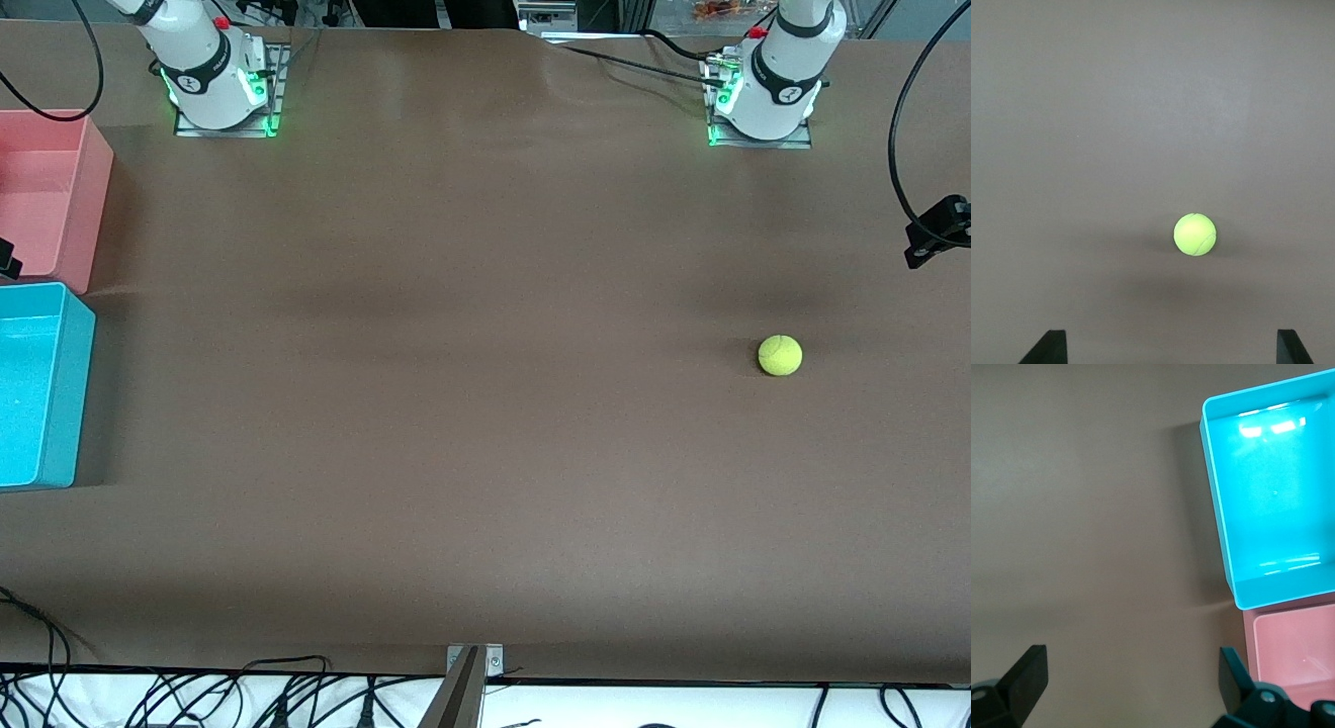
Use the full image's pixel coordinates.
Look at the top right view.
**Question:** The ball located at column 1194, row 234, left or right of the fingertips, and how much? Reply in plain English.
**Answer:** Just about 0.9 centimetres to the right.

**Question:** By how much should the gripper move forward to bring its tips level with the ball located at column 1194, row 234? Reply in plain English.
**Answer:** Still 37.1 centimetres.

